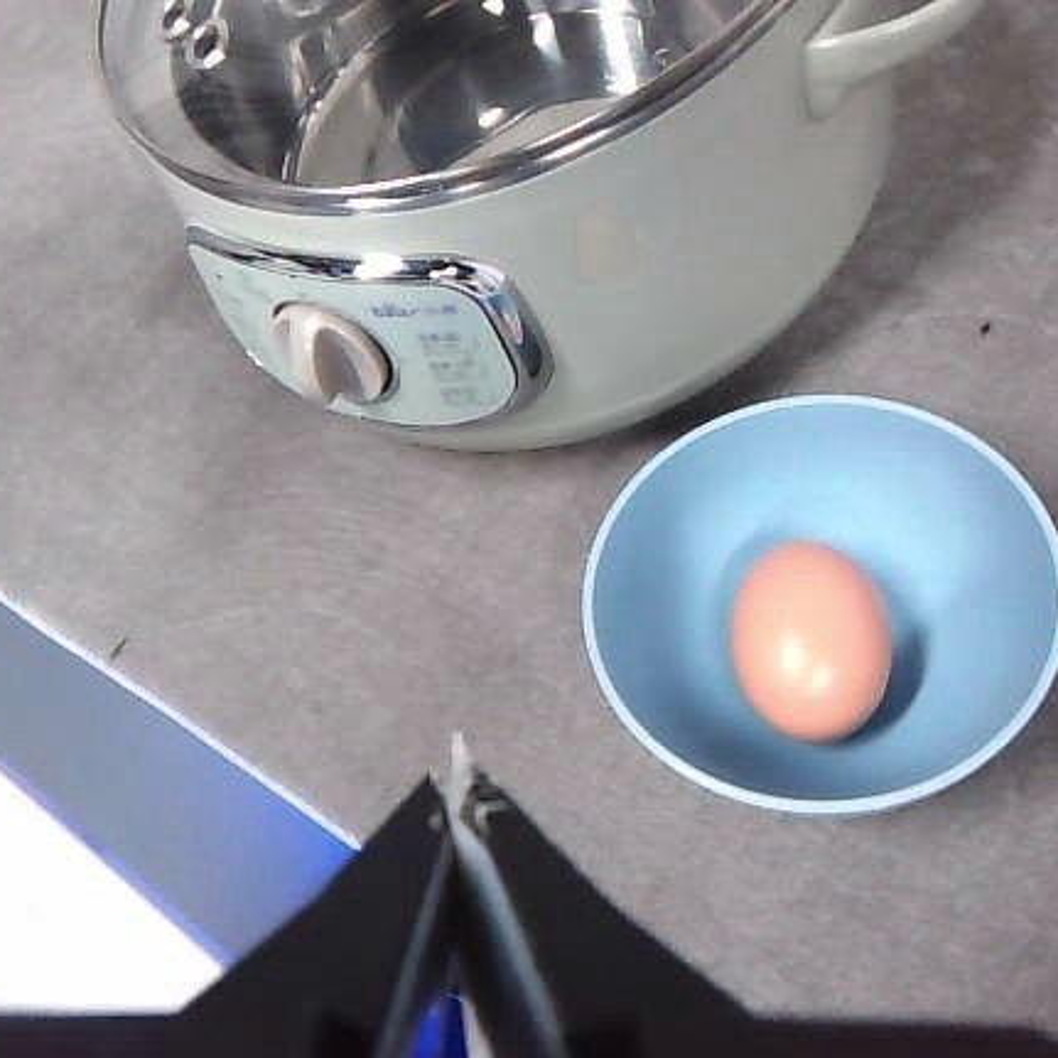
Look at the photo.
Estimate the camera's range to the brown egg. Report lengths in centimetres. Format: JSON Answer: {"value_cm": 30.2}
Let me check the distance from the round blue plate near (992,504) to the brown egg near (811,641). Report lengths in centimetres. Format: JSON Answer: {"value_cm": 5.9}
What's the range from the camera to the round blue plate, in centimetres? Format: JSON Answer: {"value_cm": 29.5}
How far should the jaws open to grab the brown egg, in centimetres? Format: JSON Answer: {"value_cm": 4.3}
